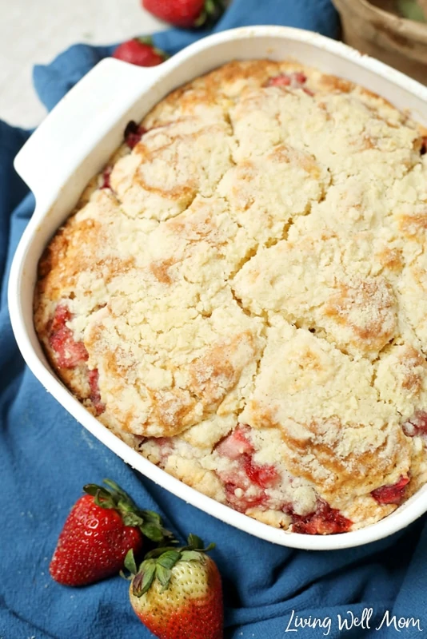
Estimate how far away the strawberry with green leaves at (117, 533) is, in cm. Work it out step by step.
Opposite edges: (51, 577), (157, 513)
Actual size ≈ 5.2 cm
Size in the image = √((157 - 51)² + (577 - 513)²) = 124 px
Focal length ≈ 1230 px
Depth = focal length × actual size / size in the image = 1230 × 5.2 / 124 = 51.6 cm
